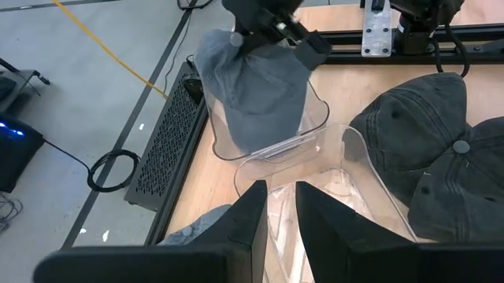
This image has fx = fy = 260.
**By how much should the gripper move forward to bring its tips level with the grey-blue hat at [256, 87]? Tell me briefly.**
About 0.261 metres along the axis.

**How much left-right adjustment before the fingers are lined up with the grey-blue hat at [256, 87]? Tell me briefly.**
It comes to 0.008 metres left.

